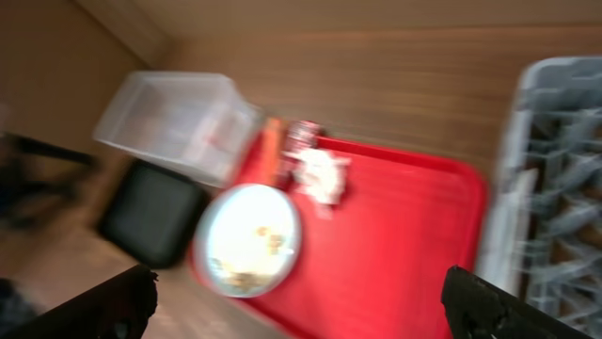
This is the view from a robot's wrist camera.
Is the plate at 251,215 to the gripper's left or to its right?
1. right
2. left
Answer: 2
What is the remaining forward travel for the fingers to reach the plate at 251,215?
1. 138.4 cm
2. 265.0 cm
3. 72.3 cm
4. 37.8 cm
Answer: 4
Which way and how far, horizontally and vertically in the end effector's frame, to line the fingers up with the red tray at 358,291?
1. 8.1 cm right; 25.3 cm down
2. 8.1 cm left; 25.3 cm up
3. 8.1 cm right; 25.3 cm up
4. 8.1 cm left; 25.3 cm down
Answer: 1
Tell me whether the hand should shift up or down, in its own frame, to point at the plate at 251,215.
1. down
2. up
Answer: 1
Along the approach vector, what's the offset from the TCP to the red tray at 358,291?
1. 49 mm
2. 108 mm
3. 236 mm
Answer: 3
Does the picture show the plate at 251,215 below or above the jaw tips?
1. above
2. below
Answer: 1
